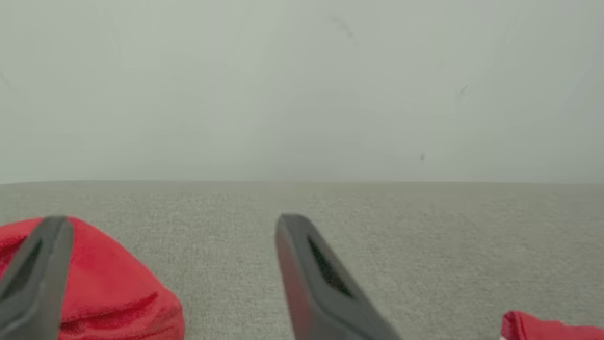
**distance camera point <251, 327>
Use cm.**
27.5 centimeters

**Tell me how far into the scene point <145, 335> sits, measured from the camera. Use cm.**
23.8 centimeters

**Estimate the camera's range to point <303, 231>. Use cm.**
10.0 centimeters

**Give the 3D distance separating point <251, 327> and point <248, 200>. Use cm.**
14.7 centimeters

